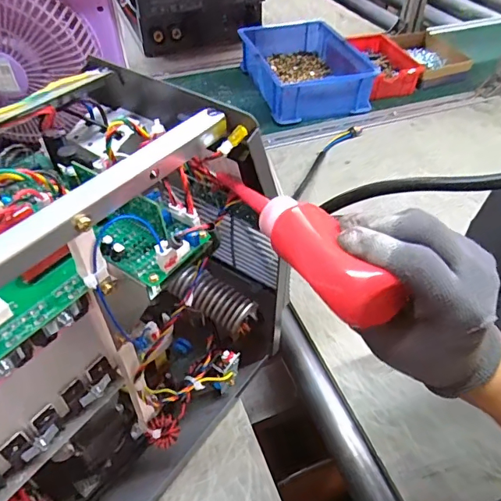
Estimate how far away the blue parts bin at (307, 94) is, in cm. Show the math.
Opposite edges: (242, 69), (376, 69)
Actual size ~ 28.1 cm
Size in pixels = 376 - 242 = 134 px
Focal length ~ 450 px
Distance = focal length * actual size / size in pixels = 450 * 28.1 / 134 = 94.4 cm
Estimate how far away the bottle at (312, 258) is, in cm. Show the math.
Opposite edges: (225, 173), (378, 325)
Actual size ~ 13.5 cm
Size in pixels = sqrt((378 - 225)**2 + (325 - 173)**2) = 216 px
Distance = focal length * actual size / size in pixels = 450 * 13.5 / 216 = 28.1 cm
